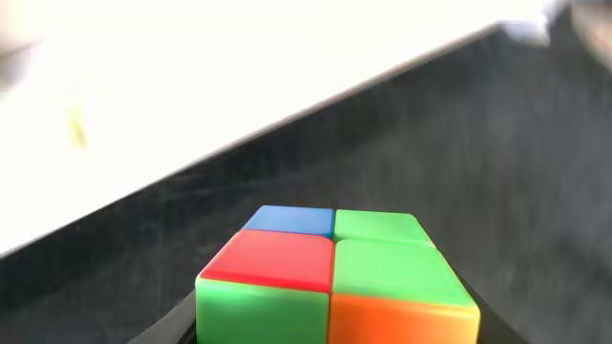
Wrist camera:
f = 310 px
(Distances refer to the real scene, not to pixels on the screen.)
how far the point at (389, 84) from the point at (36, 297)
It comes to 45.4 cm.

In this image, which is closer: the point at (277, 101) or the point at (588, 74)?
The nearer one is the point at (277, 101).

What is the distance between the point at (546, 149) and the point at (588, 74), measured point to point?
Around 10.3 cm.

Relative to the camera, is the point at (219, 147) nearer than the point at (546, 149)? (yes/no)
Yes.

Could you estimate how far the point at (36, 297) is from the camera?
Its depth is about 33.4 cm.

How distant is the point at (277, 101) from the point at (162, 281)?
Estimated: 22.2 cm.

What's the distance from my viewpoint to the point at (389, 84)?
Approximately 36.3 cm.

